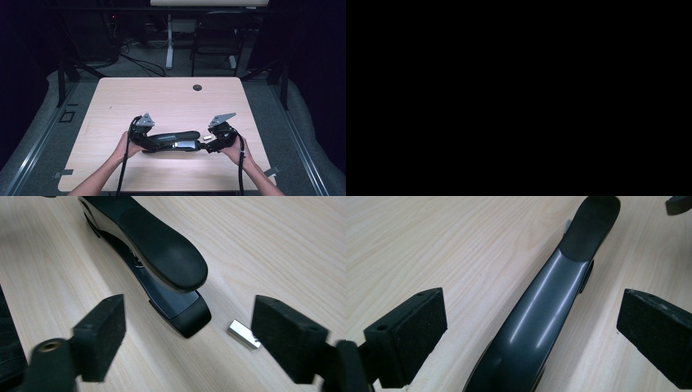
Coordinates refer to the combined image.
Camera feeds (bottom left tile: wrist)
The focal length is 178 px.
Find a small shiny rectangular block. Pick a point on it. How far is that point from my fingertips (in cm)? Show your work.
Where the fingertips would meet: at (186, 307), depth ≈ 11.2 cm
Small shiny rectangular block: at (244, 333), depth ≈ 18.2 cm
Forward = object depth − fingertip depth = 18.2 − 11.2 = 7.0 cm
Right of the fingertips ≈ 6.5 cm
Down from the fingertips ≈ 3.2 cm
Distance = √(forward² + right² + down²) = √(7.0² + 6.5² + 3.2²) = 10.1 cm
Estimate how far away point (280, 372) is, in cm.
17.4
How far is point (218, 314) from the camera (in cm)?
20.2
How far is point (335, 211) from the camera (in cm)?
24.7
